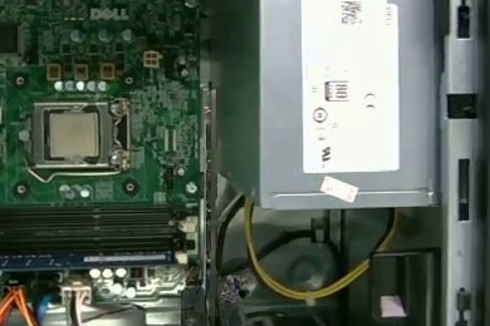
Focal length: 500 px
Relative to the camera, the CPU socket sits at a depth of 13 in.
